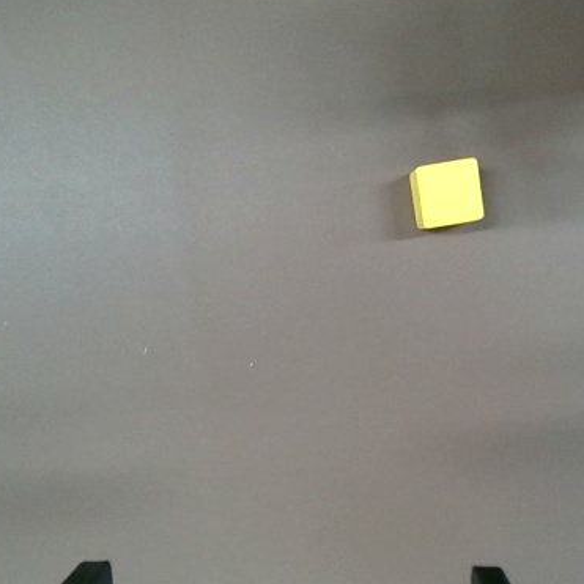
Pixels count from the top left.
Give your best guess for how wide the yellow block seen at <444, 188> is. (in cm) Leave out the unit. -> 5.5
